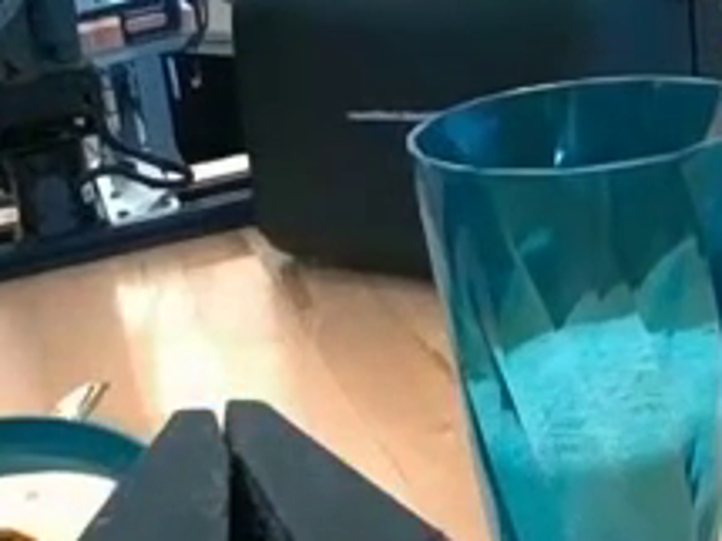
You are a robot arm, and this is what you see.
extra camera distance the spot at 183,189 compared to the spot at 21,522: 41.4 cm
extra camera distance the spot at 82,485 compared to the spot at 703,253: 12.3 cm
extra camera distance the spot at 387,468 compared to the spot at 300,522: 38.9 cm
